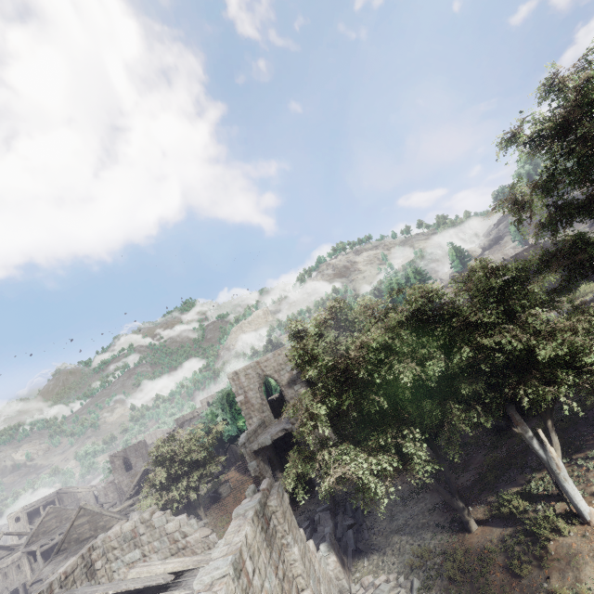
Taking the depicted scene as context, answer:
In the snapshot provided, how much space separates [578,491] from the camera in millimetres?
8898

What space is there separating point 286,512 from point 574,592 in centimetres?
782

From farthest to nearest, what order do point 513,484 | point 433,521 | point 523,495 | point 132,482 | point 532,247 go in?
point 132,482 → point 532,247 → point 433,521 → point 513,484 → point 523,495

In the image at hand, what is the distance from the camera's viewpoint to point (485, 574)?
384 inches

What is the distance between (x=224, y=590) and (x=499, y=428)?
17.2 metres

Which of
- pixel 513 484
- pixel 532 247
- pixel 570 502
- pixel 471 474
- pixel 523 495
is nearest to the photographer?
pixel 570 502

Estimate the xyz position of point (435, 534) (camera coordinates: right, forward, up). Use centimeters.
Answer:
(597, 1279, -1021)

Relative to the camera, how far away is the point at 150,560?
13.6 metres

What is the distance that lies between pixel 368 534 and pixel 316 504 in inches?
226

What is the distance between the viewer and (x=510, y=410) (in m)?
9.44

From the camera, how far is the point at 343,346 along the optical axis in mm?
11867

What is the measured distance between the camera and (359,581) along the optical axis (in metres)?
12.7

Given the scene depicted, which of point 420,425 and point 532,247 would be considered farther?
point 532,247

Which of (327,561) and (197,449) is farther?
(197,449)

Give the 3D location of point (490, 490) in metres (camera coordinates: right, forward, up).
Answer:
(8.38, 12.86, -8.38)

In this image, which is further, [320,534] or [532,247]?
[532,247]

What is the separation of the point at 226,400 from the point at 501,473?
29.2 m

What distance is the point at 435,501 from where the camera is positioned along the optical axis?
14.8 m

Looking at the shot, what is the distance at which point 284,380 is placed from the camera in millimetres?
25062

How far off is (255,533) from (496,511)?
9907mm

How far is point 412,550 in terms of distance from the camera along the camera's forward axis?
1259 centimetres

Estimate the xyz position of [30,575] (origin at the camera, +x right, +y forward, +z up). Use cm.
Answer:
(-3066, 3412, -3205)

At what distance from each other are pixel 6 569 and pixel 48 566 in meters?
19.0
